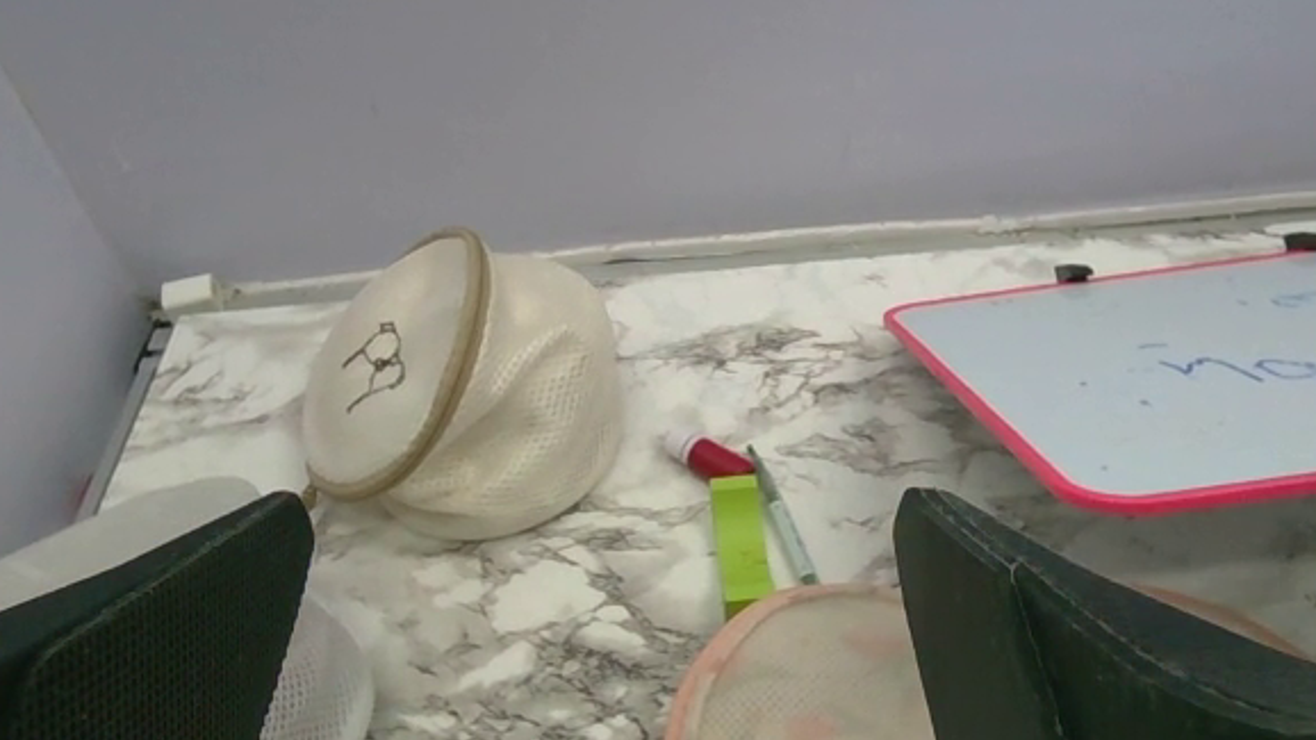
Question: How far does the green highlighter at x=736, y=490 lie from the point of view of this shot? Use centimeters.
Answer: Around 52.4 cm.

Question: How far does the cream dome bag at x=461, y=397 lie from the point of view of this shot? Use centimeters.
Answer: Around 47.1 cm.

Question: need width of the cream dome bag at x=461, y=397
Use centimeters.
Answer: It's about 18.1 cm across.

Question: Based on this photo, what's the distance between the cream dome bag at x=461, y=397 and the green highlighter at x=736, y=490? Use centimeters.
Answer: ~15.4 cm

